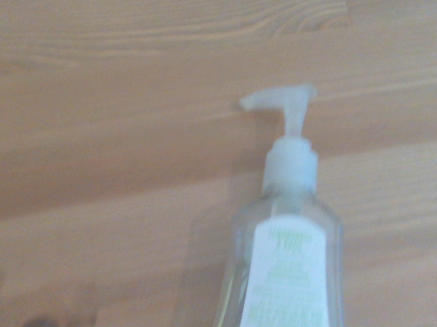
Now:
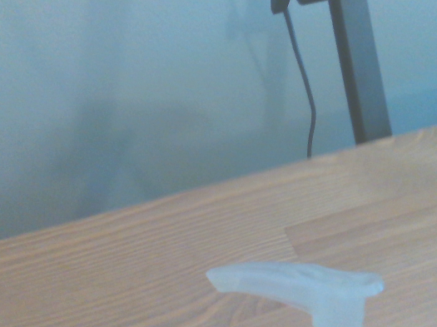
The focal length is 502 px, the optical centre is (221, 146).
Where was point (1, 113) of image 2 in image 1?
out of view
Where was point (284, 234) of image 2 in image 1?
out of view
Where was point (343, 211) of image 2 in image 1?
out of view
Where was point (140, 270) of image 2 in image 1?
out of view
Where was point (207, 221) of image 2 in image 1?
out of view
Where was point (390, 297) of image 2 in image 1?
[417, 34]
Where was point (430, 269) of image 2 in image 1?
out of view
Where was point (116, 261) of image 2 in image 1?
out of view
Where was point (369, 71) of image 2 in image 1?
out of view
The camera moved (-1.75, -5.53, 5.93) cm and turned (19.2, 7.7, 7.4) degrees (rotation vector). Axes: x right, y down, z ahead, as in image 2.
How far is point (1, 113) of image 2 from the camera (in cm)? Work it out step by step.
In image 1: out of view, so can't triangulate
Depth ≈ 59.7 cm
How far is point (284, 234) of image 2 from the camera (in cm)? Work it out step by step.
In image 1: out of view, so can't triangulate
Depth ≈ 30.0 cm
